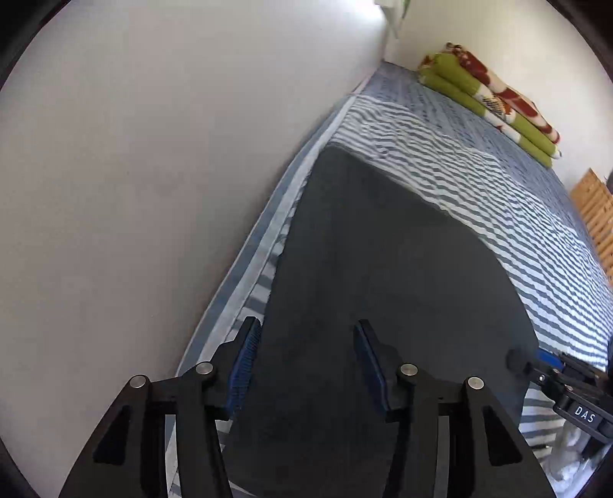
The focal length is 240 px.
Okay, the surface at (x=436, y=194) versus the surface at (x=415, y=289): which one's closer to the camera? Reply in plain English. Comparing how far the surface at (x=436, y=194) and the surface at (x=415, y=289) are from the camera, the nearer is the surface at (x=415, y=289).
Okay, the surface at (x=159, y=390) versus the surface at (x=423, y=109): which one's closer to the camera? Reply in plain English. Comparing how far the surface at (x=159, y=390) and the surface at (x=423, y=109) are from the camera, the nearer is the surface at (x=159, y=390).
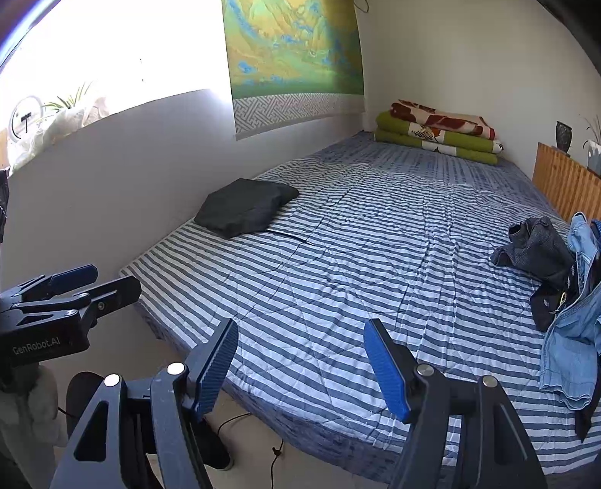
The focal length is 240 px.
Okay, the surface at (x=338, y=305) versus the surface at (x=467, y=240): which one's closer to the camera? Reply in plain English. Comparing how far the surface at (x=338, y=305) and the surface at (x=467, y=240) are from the camera, the nearer is the surface at (x=338, y=305).
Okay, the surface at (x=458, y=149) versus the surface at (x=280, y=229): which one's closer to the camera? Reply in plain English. Comparing how far the surface at (x=458, y=149) and the surface at (x=280, y=229) are from the camera, the nearer is the surface at (x=280, y=229).
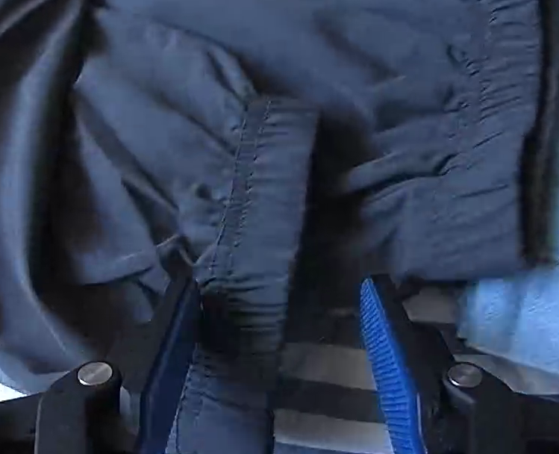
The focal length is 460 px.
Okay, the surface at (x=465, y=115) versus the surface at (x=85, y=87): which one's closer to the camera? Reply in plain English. Comparing how far the surface at (x=465, y=115) and the surface at (x=85, y=87) are from the camera, the nearer is the surface at (x=465, y=115).
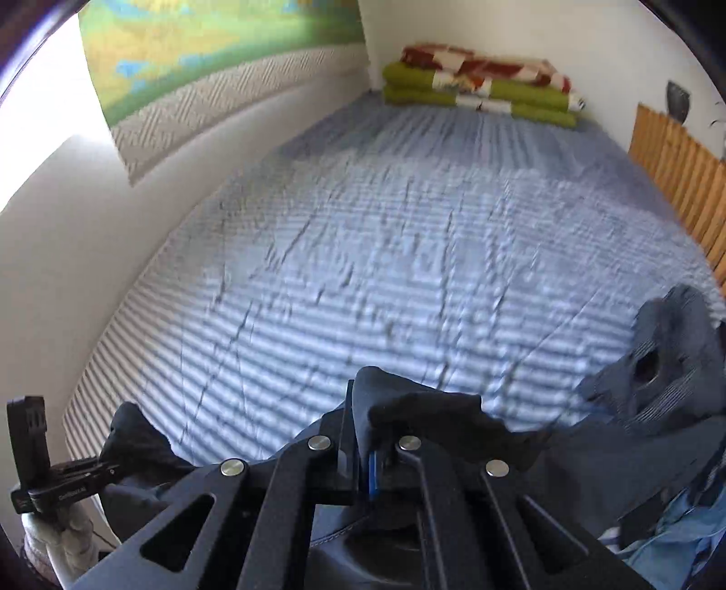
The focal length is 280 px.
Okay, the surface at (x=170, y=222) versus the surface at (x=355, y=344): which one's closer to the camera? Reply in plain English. Comparing how far the surface at (x=170, y=222) and the surface at (x=355, y=344) are from the camera, the nearer is the surface at (x=355, y=344).
